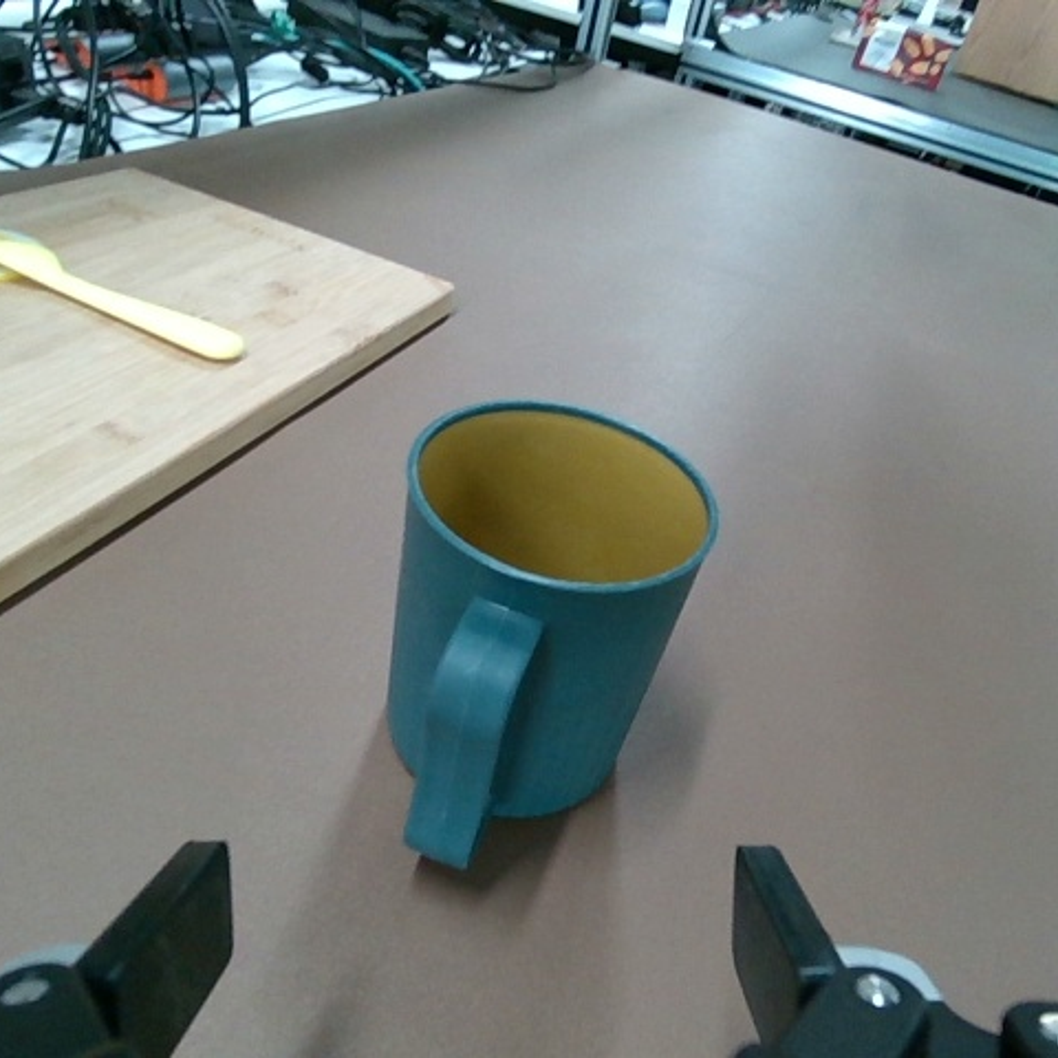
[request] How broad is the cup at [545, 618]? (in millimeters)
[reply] About 71 millimeters
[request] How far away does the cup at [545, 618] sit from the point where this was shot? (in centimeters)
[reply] About 19.4 centimeters
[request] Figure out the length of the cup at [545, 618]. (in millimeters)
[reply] About 119 millimeters
